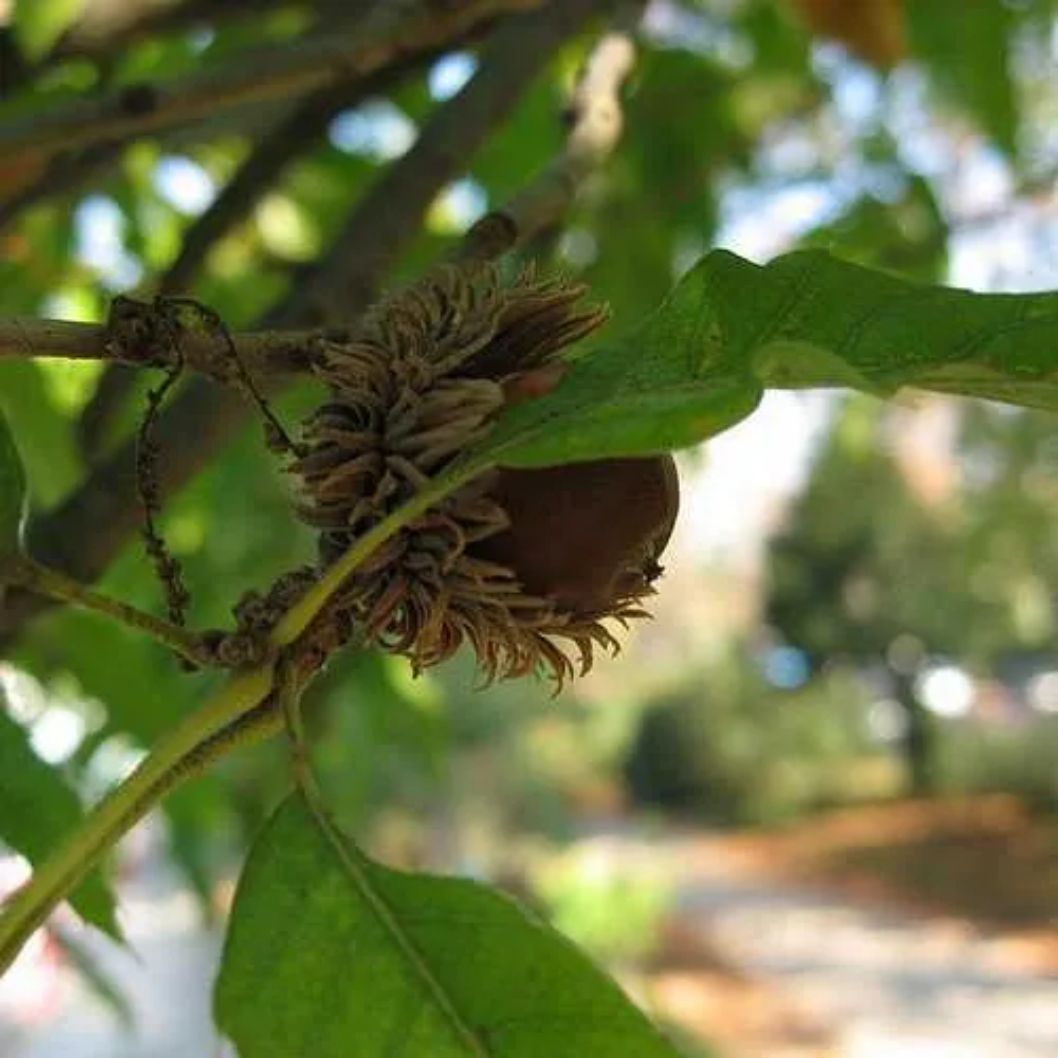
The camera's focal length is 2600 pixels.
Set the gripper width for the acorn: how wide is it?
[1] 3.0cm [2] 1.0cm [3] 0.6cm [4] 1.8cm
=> [1] 3.0cm
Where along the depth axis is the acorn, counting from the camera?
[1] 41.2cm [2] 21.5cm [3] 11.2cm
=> [2] 21.5cm
